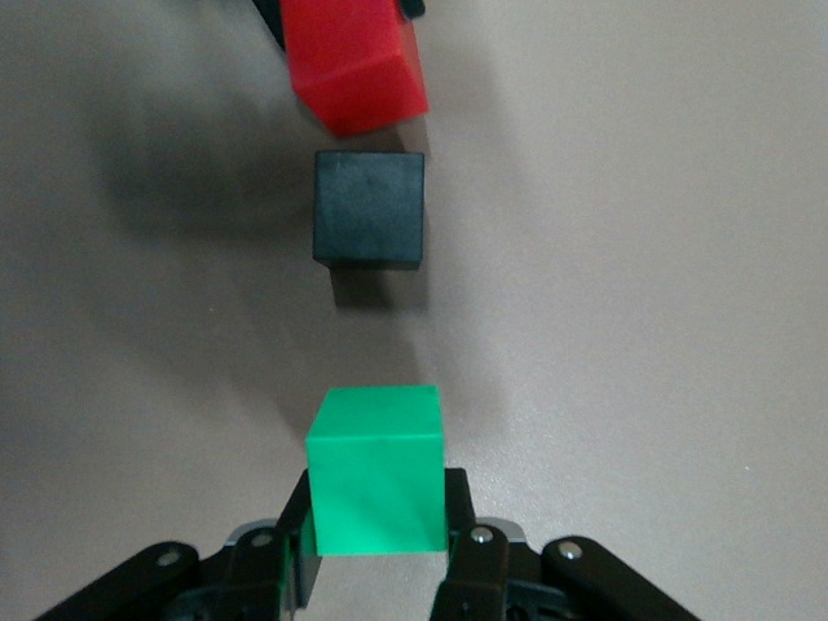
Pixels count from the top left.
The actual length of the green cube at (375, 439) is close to 4.9 cm.
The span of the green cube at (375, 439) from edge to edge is 3.3 cm.
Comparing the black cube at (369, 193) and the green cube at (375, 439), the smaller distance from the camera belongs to the green cube.
